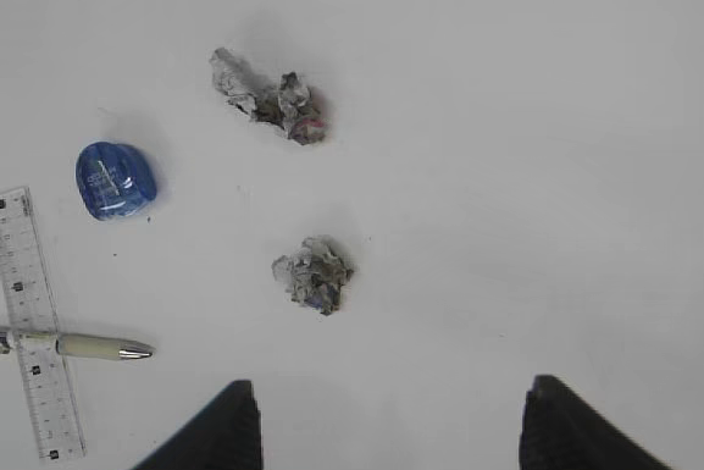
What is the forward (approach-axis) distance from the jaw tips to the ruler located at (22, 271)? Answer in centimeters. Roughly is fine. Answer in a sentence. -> Along the tool axis, the ruler located at (22, 271) sits beyond the tool tip by 23 centimeters.
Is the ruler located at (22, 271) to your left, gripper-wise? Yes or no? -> yes
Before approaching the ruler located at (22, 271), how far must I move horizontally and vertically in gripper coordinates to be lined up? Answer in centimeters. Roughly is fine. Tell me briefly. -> The gripper should go 21 centimeters left and 8 centimeters down.
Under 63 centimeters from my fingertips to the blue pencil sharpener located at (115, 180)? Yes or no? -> yes
